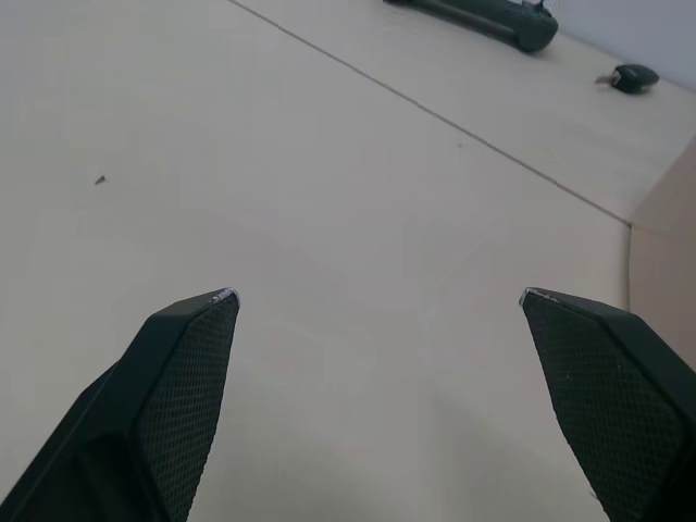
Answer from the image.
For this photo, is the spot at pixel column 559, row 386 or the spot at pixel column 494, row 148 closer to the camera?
the spot at pixel column 559, row 386
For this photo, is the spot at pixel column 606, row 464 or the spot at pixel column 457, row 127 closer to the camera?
the spot at pixel column 606, row 464
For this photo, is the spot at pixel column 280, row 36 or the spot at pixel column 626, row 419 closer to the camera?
the spot at pixel column 626, row 419
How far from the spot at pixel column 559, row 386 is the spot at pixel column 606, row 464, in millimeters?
18mm
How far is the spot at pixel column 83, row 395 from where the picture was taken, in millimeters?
61mm
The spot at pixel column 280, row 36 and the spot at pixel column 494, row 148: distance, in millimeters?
204mm
